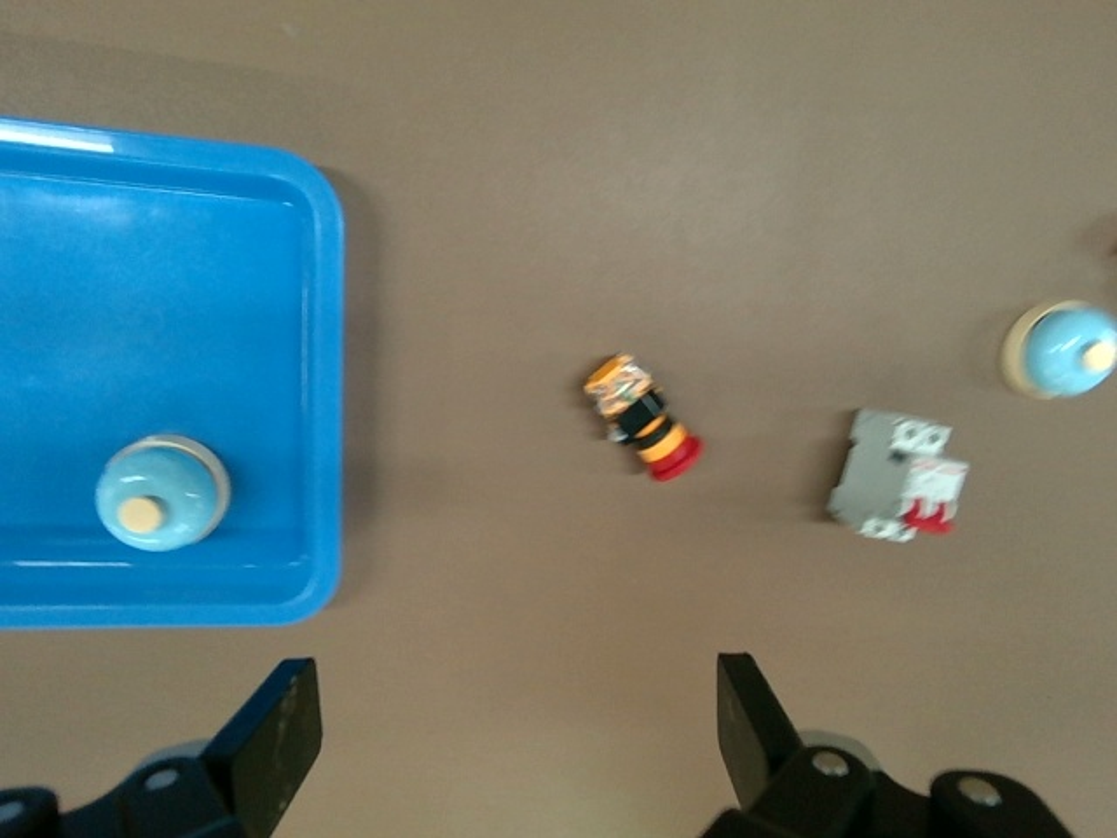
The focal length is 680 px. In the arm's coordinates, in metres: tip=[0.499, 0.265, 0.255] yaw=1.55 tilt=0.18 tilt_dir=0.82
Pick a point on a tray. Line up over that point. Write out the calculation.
Tray: at (171, 266)
Going straight down, the gripper lands at: (483, 421)
Offset right in the picture: about -0.165 m
Offset up in the picture: about 0.096 m
Picture right, in the arm's axes = (cos(yaw), sin(yaw)) = (cos(1.55), sin(1.55)) = (0.021, 1.000)
Picture up, in the arm's axes = (-sin(yaw), cos(yaw)) = (-1.000, 0.021)
Move = offset right * picture right + offset up * picture up = -0.165 * (0.021, 1.000) + 0.096 * (-1.000, 0.021) = (-0.099, -0.163) m
Goal = tip + move = (0.499, 0.265) + (-0.099, -0.163) = (0.400, 0.102) m
Distance to move = sqrt((-0.099)^2 + (-0.163)^2) = 0.191 m
Already lined up (within 0.02 m)? 0.191 >= 0.02, so no
